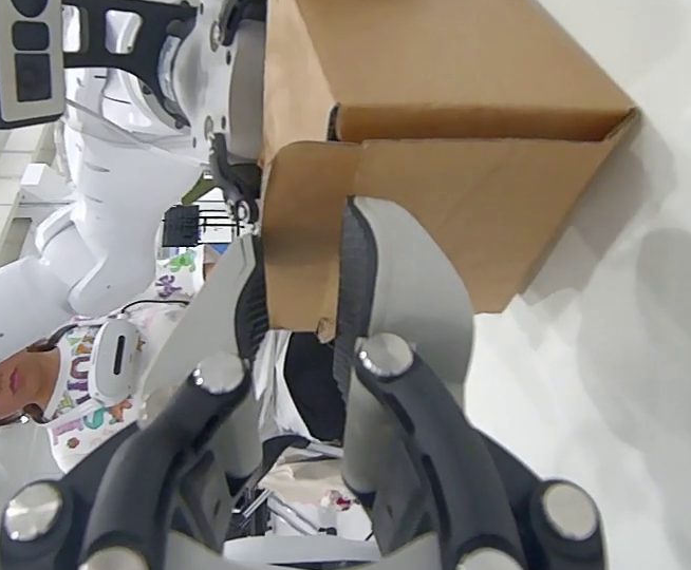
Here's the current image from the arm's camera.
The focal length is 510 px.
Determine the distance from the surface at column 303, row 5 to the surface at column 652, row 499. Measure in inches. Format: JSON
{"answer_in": 6.2}

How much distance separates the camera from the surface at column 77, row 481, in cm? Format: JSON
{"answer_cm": 7.5}

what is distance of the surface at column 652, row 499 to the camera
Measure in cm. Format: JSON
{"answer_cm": 12.9}

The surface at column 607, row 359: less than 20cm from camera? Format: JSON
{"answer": true}

